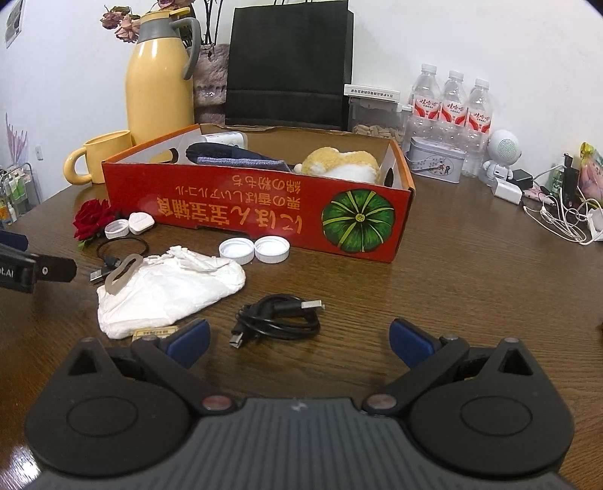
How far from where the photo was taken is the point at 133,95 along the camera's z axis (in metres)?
0.395

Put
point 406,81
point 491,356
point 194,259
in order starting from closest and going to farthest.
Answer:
point 491,356 → point 194,259 → point 406,81

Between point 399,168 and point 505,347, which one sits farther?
point 399,168

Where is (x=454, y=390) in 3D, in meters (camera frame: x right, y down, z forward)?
(0.037, 0.034, 0.055)

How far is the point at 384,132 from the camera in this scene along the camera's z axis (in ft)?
1.565

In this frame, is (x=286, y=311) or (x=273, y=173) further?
(x=273, y=173)

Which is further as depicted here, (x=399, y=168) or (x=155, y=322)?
(x=399, y=168)

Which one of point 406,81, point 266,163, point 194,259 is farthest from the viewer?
point 406,81

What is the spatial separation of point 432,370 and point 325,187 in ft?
0.553

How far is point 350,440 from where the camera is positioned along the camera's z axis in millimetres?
44

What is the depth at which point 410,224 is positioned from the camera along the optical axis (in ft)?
1.021

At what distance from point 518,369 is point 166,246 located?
0.272 m

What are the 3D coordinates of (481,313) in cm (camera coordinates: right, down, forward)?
(14.7, 5.0, 19.2)

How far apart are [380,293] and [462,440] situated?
0.574 ft

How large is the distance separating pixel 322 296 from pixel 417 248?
0.124 m

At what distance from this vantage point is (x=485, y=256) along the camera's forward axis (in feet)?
0.864

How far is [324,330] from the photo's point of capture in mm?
179

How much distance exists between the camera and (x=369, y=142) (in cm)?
39.3

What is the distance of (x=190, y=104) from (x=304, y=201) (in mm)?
412

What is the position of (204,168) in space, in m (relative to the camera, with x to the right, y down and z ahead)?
(-0.084, -0.073, 0.226)

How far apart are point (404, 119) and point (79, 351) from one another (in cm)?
54.6

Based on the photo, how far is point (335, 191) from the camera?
0.702ft

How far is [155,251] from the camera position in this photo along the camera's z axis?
23.9cm
